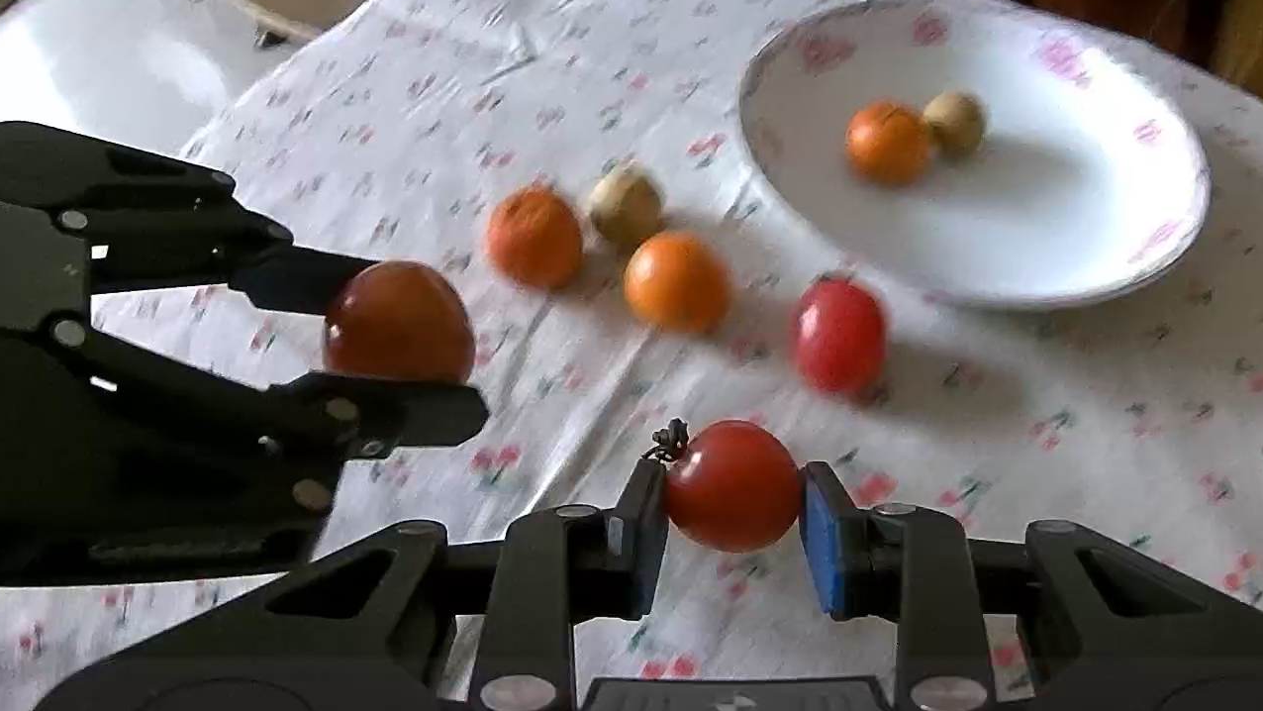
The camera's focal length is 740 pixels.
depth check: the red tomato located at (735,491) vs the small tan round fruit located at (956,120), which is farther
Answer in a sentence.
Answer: The small tan round fruit sits farther back.
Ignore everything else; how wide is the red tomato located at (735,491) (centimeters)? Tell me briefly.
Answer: Around 2.4 centimetres across.
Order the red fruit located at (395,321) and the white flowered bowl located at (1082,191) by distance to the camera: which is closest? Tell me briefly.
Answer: Closer: the red fruit
